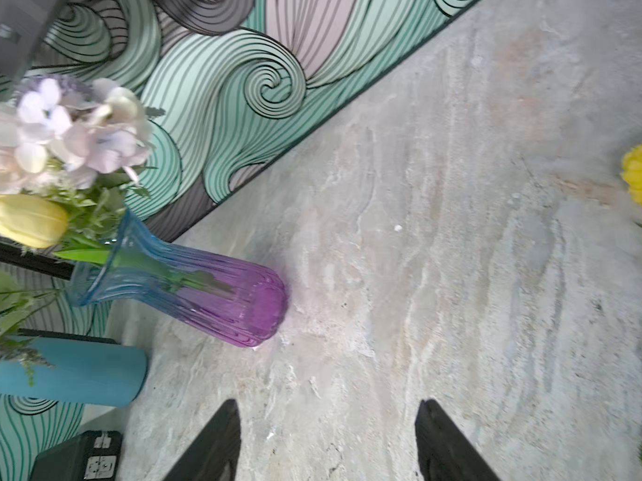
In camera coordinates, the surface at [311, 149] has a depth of 55.2cm.
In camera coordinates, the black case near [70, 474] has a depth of 49.7cm.
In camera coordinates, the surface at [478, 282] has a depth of 30.2cm.
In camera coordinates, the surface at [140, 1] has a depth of 43.3cm.
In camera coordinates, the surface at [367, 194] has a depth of 43.4cm.
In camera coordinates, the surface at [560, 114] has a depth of 31.5cm.
